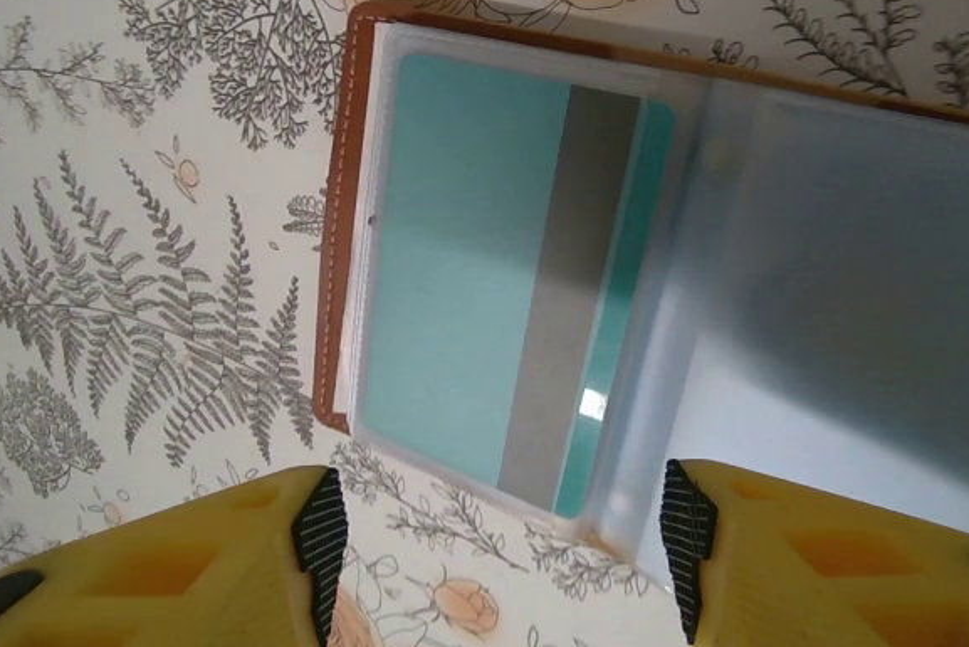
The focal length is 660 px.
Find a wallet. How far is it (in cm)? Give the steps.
Pixel: (603, 256)
Edge pixels: (322, 253), (962, 369)
Size in the image = √((962 - 322)² + (369 - 253)²) = 650 px
Real size ≈ 12.5 cm
Distance from the camera = focal length · real size / size in the image = 660 · 12.5 / 650 = 12.7 cm
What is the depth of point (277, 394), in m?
0.182
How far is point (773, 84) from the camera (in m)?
0.109
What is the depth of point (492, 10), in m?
0.129
